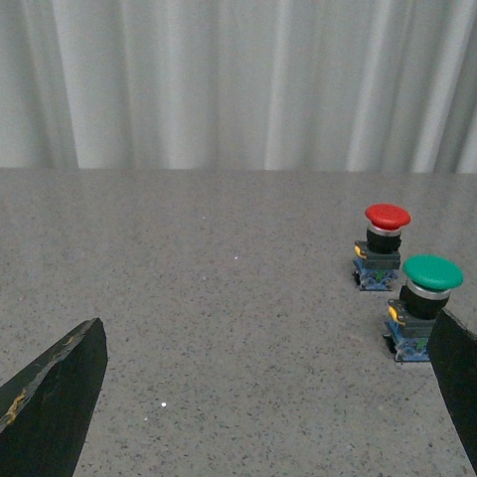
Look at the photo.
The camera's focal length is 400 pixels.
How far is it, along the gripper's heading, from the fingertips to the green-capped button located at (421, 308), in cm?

About 14cm, forward only.

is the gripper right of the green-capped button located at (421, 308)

No

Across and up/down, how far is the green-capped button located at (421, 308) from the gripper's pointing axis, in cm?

Go 13cm to the right and 11cm down.

